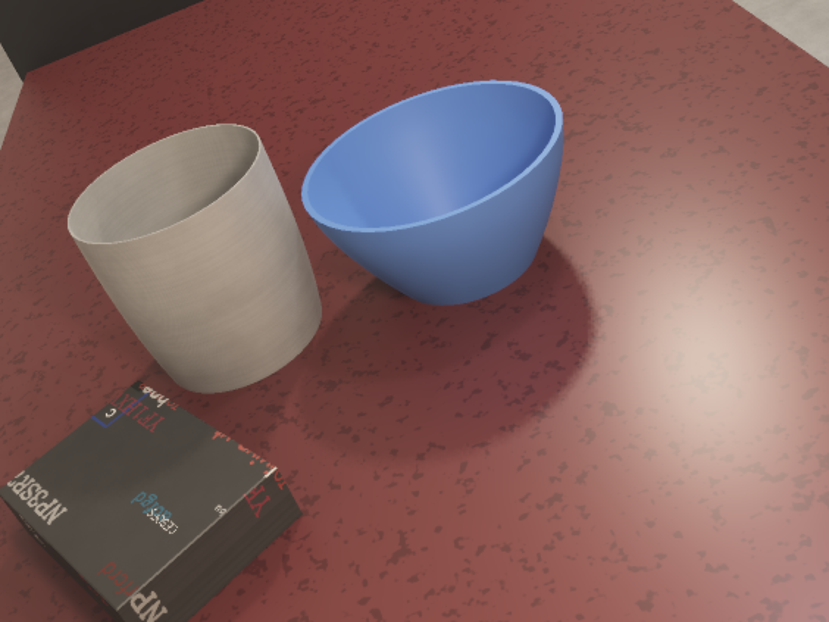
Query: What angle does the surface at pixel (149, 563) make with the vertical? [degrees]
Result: 90
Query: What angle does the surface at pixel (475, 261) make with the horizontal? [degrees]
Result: 65
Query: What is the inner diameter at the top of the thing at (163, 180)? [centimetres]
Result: 13.7
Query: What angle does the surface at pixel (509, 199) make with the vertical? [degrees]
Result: 11
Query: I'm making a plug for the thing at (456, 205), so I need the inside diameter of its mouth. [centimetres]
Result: 17.2
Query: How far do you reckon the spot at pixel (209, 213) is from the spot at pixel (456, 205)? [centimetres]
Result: 21.7
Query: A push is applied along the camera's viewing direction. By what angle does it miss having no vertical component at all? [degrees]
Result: 35
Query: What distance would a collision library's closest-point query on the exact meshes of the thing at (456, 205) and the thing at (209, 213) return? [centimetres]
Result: 1.1
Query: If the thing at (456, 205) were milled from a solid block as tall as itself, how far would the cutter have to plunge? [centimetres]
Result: 9.0
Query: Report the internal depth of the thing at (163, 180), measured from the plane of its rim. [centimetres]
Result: 13.4
